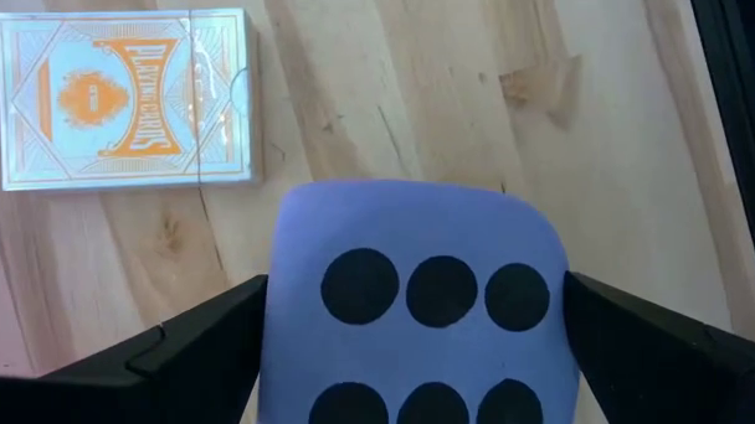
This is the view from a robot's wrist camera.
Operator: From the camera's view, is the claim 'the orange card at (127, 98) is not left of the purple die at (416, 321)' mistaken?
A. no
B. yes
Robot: B. yes
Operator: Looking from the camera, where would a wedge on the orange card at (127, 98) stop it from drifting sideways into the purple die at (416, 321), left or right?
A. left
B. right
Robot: B. right
